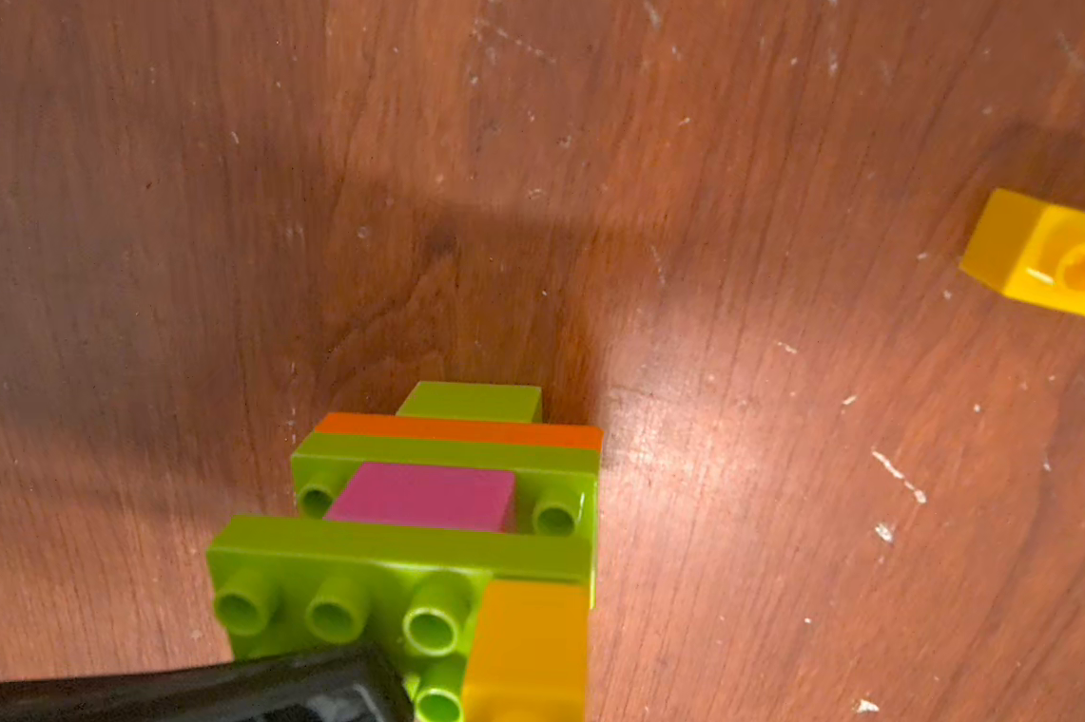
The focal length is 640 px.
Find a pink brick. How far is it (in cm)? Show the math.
Location: (391, 495)
Edge pixels: (343, 490), (515, 502)
Span in pixels = √((515 - 343)² + (502 - 490)²) = 172 px
True span ≈ 3.1 cm
Depth = focal length × true span / span in pixels = 640 × 3.1 / 172 = 11.5 cm
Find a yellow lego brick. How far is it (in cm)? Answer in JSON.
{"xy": [1056, 257], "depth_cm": 11.3}
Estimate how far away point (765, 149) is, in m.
0.131
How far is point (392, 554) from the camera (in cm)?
10.2
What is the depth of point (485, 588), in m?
0.099
